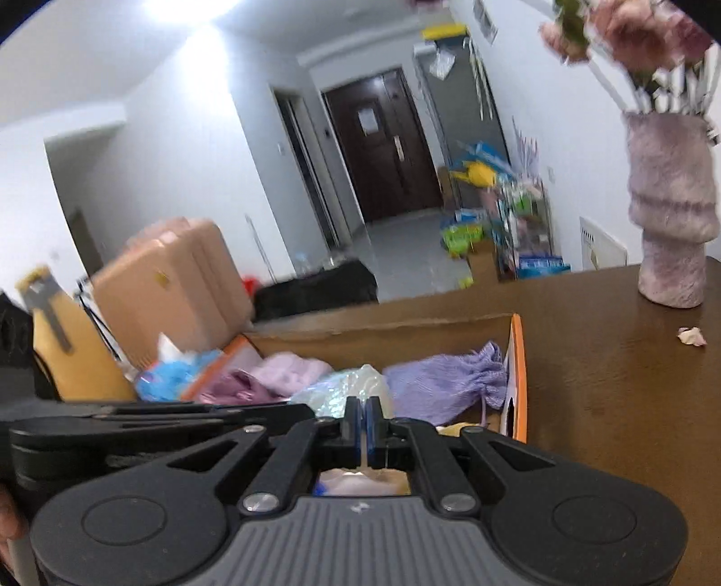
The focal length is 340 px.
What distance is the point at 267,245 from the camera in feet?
9.103

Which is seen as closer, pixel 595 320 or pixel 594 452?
pixel 594 452

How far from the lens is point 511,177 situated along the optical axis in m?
1.801

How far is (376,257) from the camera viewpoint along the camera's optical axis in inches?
132.00

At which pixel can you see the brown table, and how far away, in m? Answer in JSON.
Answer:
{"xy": [608, 360], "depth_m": 0.272}

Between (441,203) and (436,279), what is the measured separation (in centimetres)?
234.6

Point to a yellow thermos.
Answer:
(67, 352)

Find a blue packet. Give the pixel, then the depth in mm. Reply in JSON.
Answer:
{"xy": [176, 378], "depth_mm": 405}

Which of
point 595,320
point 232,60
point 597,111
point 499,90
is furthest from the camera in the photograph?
point 232,60

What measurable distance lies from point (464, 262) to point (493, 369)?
2.433 metres

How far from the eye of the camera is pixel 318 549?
0.044 metres

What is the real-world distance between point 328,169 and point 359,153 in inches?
26.01

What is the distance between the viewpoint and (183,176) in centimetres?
255.5

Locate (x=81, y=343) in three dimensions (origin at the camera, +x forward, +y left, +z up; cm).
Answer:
(41.4, 46.9, -3.0)

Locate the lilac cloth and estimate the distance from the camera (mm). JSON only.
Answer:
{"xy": [444, 383], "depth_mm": 275}

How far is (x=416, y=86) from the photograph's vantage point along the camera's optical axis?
351.5cm

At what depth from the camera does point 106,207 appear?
2.920 meters

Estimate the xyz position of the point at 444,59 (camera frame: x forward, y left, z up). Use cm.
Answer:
(201.7, -66.7, 214.7)

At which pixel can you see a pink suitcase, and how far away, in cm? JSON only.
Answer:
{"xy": [176, 270], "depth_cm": 45.3}

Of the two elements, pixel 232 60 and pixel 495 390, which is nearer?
pixel 495 390

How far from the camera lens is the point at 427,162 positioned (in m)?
4.054

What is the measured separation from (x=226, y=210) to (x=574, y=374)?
295.6 centimetres
